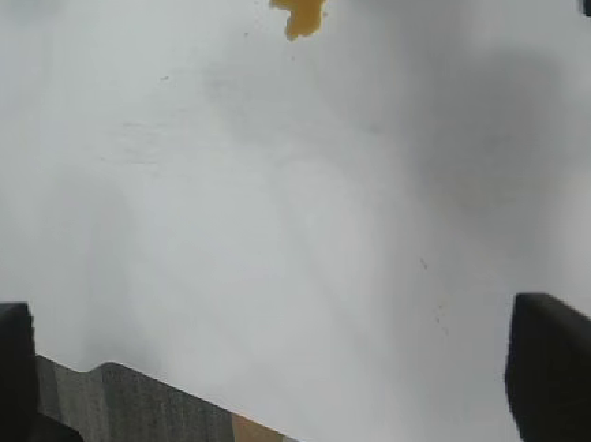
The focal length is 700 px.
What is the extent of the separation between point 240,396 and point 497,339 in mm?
176

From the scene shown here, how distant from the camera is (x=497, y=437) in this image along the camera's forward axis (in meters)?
0.335

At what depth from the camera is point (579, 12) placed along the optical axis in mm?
271

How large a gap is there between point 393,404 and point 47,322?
0.318 metres

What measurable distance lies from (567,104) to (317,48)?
122 millimetres

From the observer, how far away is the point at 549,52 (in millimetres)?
281

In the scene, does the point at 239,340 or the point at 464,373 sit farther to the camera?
the point at 239,340

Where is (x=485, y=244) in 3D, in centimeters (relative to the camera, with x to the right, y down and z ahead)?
(8.3, 1.0, 31.6)

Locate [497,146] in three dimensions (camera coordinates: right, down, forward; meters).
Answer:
(0.086, -0.032, 0.303)

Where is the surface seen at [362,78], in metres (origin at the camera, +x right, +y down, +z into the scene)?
(0.032, -0.069, 0.335)

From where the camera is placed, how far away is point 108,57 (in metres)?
0.446

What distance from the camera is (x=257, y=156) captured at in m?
0.386

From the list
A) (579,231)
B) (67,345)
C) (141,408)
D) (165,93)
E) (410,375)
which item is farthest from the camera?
(141,408)

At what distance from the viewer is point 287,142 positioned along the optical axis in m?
0.371

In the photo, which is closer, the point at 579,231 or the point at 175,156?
the point at 579,231

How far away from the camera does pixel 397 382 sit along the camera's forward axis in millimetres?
362

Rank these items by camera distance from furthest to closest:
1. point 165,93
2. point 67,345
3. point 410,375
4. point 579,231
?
point 67,345 → point 165,93 → point 410,375 → point 579,231

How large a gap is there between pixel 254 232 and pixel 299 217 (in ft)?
0.116

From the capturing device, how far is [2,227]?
57.3cm

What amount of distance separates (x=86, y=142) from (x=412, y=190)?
25.2cm

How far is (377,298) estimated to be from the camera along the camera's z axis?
0.358 m

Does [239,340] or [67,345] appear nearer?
[239,340]
